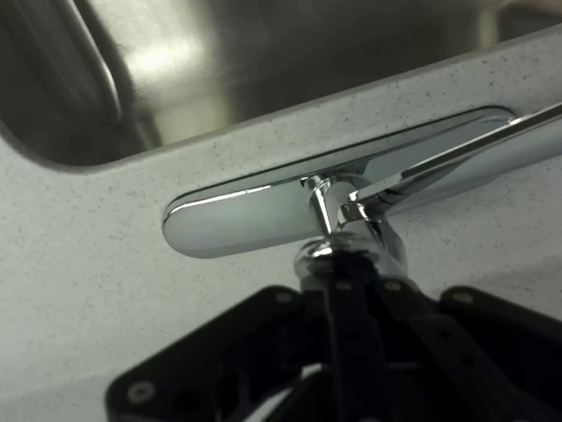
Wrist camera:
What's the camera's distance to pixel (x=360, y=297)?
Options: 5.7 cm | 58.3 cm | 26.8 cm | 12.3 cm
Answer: 12.3 cm
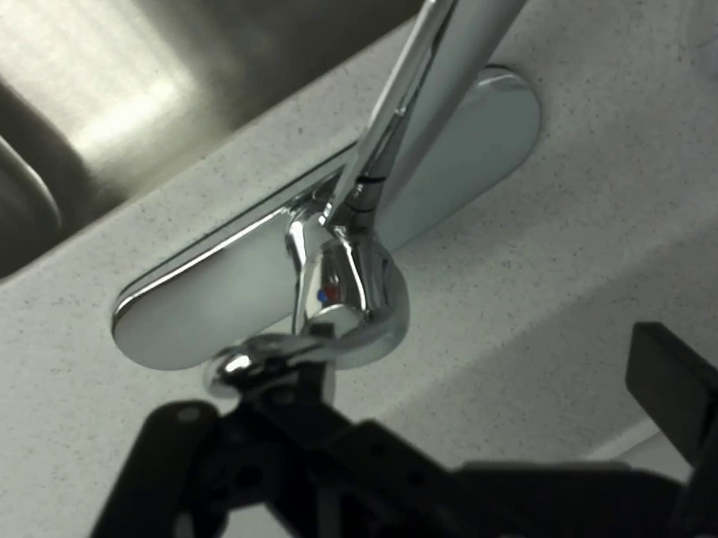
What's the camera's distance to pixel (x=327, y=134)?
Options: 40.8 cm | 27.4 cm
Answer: 27.4 cm
